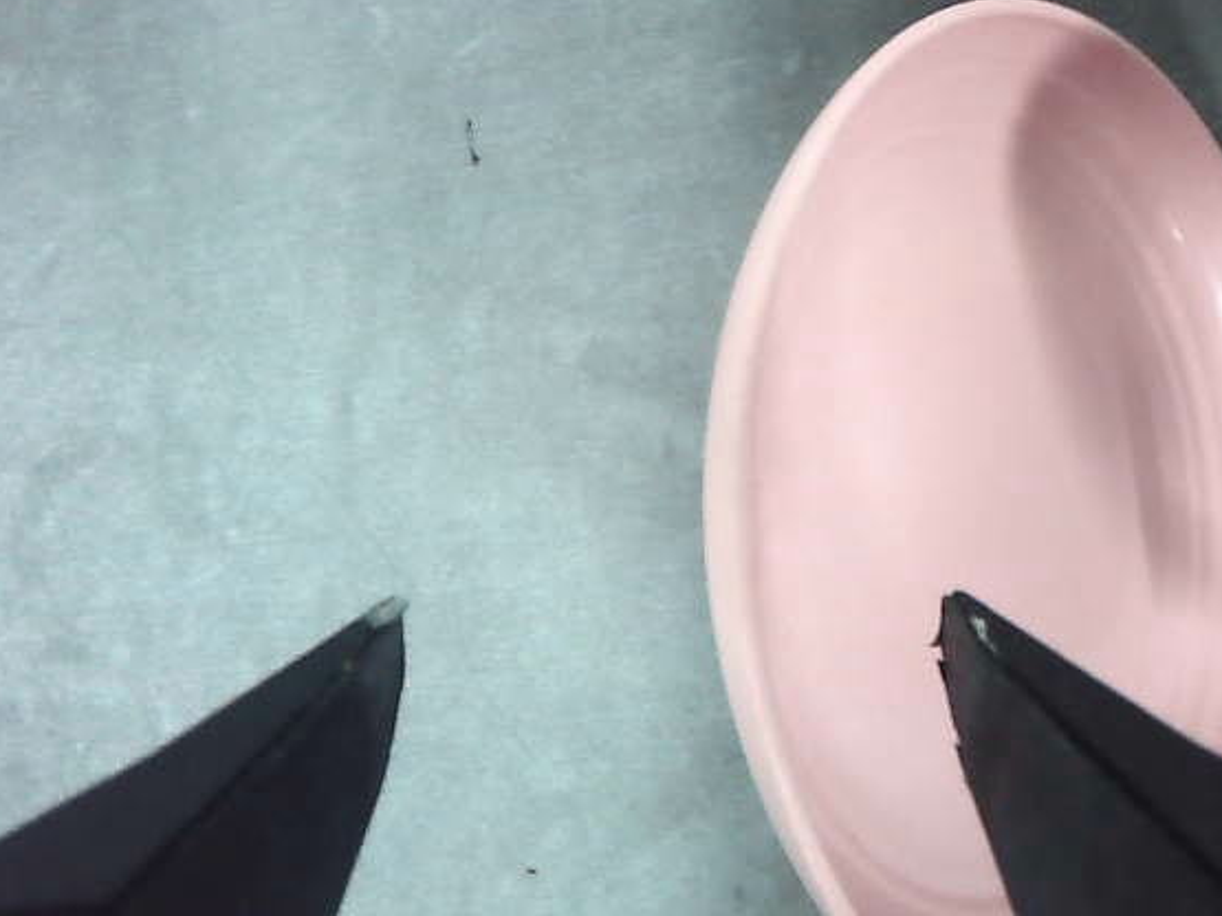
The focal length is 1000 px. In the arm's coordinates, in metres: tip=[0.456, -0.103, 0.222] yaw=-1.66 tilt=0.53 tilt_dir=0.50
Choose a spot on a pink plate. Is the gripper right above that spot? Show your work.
Pink plate: at (1007, 377)
Where the gripper would land: (729, 605)
Gap right in the picture: about 0.040 m
Gap up in the picture: about 0.040 m
Picture right, in the arm's axes = (cos(yaw), sin(yaw)) = (cos(-1.66), sin(-1.66)) = (-0.089, -0.996)
Picture up, in the arm's axes = (-sin(yaw), cos(yaw)) = (0.996, -0.089)
Move = gap right * picture right + gap up * picture up = 0.040 * (-0.089, -0.996) + 0.040 * (0.996, -0.089) = (0.036, -0.043) m
Target = tip + move = (0.456, -0.103) + (0.036, -0.043) = (0.492, -0.146) m
Length of the move = sqrt(0.036^2 + (-0.043)^2) = 0.056 m
Lined up (within 0.02 m)? 0.056 >= 0.02, so no
